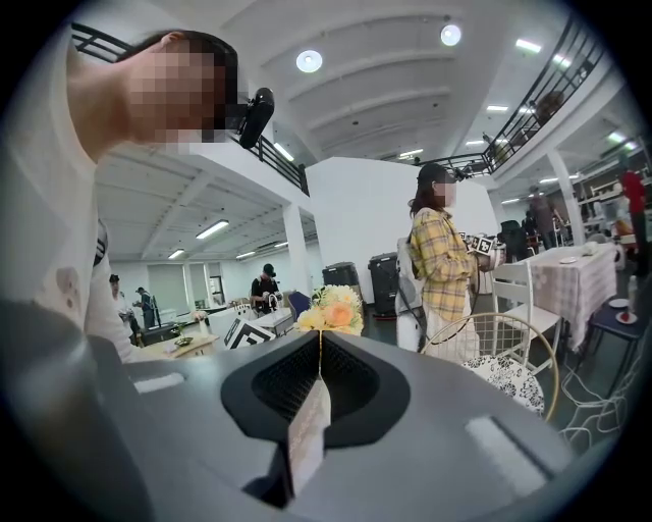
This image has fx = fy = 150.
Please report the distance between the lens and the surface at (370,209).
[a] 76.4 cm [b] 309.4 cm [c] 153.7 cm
[b]
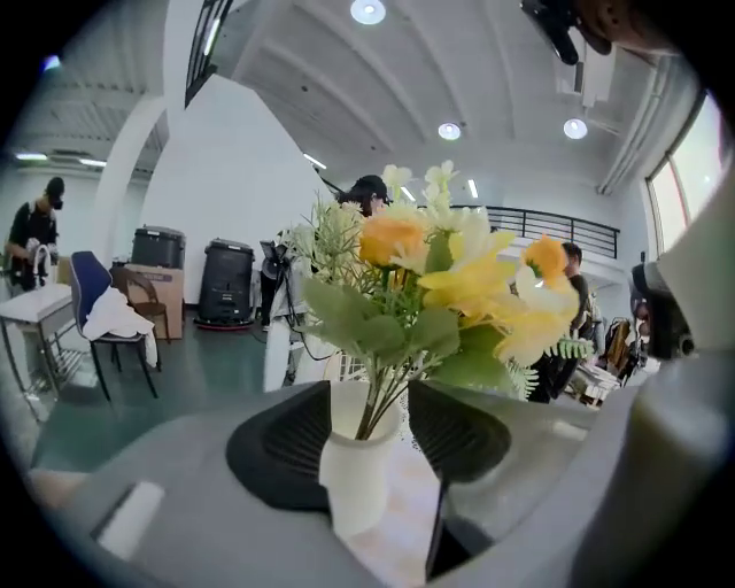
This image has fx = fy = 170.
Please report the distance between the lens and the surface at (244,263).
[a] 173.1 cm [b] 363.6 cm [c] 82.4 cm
[a]
